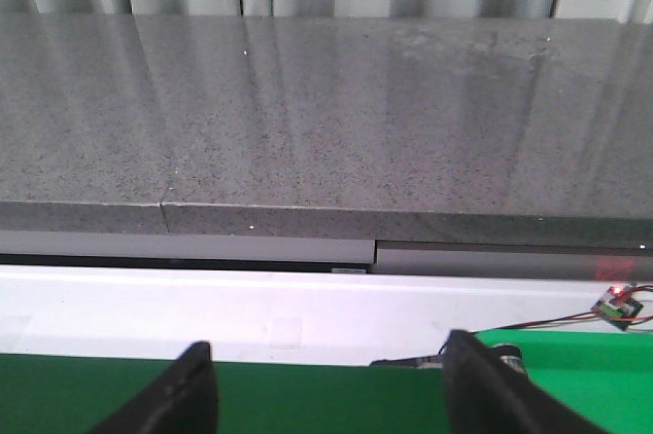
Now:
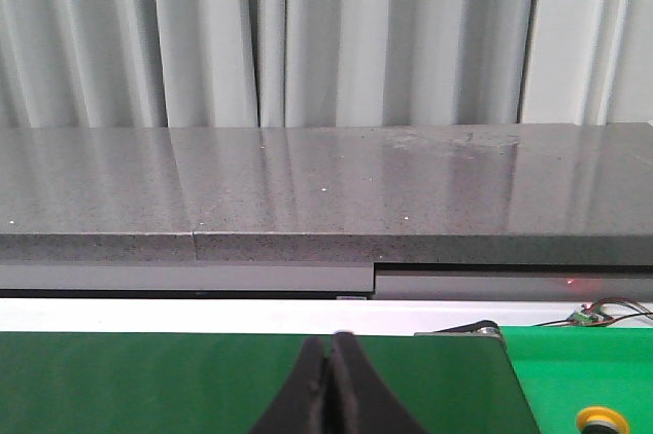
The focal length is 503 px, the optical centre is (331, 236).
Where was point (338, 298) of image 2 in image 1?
[333, 271]
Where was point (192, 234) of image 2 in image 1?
[159, 206]
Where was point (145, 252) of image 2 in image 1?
[106, 223]
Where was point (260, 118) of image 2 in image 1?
[242, 2]
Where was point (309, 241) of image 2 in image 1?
[300, 216]
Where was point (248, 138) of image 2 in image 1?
[229, 35]
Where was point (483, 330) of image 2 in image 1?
[504, 359]
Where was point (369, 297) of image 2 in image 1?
[368, 270]
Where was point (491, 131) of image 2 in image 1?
[520, 30]
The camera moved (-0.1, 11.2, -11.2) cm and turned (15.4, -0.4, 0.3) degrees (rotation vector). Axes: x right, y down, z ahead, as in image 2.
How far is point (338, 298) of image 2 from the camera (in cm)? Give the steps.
Match in image 1: (333, 271)
Lens distortion: small
With the camera's turn undone = (333, 271) rotated by (-15.4, 0.4, -0.3) degrees = (337, 413)
Parallax in y = 413 - 298 = 115 px
Pixels from centre = 413 - 236 = 177 px
Depth = (focal length * move down - pixels from centre * move ahead) / parallax = (503 * 11.2 - 177 * (-11.2)) / 115 = (5633.6 - (-1982.4)) / 115 = 7616 / 115 = 66.2 cm
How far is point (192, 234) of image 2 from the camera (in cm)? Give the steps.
Match in image 1: (159, 206)
Lens distortion: small
With the camera's turn undone = (159, 206) rotated by (-15.4, 0.4, -0.3) degrees = (160, 344)
Parallax in y = 344 - 234 = 110 px
Pixels from centre = 344 - 236 = 108 px
Depth = (focal length * move down - pixels from centre * move ahead) / parallax = (503 * 11.2 - 108 * (-11.2)) / 110 = (5633.6 - (-1209.6)) / 110 = 6843.2 / 110 = 62.2 cm
